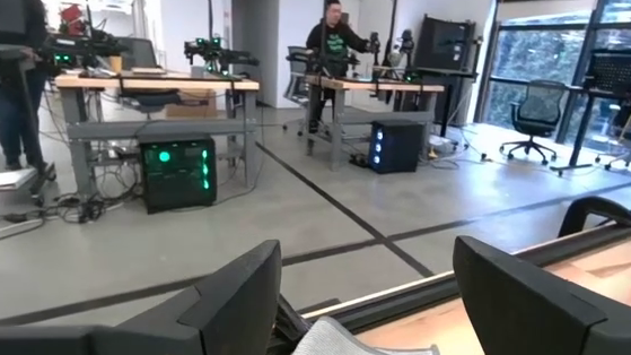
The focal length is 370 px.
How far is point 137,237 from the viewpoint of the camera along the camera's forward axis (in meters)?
2.139

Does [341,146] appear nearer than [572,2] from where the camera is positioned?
Yes

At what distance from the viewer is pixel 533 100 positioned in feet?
13.698

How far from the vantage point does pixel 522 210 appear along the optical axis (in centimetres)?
279.2

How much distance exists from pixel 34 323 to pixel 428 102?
134.85 inches

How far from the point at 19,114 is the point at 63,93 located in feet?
1.830

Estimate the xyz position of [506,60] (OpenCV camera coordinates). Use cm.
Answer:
(275.0, -168.2, 517.0)

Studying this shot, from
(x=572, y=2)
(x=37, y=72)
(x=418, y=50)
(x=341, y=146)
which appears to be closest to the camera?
(x=37, y=72)

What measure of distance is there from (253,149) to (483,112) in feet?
13.307

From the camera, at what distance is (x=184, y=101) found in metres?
2.992

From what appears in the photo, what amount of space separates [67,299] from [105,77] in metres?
1.338

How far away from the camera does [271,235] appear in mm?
2223

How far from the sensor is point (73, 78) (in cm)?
218.6

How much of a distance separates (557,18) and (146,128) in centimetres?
504.1

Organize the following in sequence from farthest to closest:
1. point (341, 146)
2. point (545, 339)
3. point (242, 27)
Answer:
point (242, 27), point (341, 146), point (545, 339)

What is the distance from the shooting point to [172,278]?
70.29 inches

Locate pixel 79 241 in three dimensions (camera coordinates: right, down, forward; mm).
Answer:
(-1312, 357, 2071)

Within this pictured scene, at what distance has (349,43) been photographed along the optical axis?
393.6cm

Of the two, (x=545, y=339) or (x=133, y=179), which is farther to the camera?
(x=133, y=179)

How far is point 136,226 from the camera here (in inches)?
89.44

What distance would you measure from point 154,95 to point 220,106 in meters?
0.495

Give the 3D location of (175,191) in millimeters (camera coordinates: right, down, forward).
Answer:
(-936, 97, 2492)

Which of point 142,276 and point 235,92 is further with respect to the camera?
point 235,92
